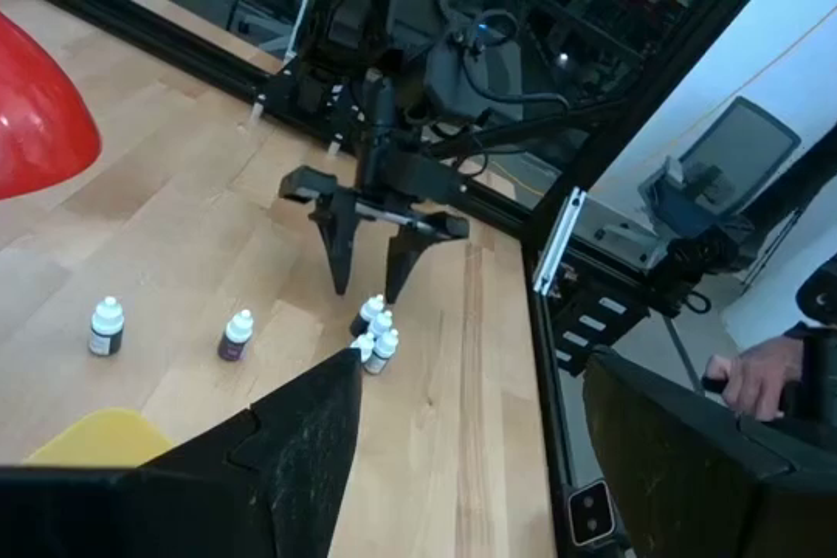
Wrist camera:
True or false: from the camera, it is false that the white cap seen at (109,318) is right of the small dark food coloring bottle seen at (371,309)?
true
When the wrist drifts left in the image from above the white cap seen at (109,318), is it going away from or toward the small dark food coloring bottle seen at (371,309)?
away from
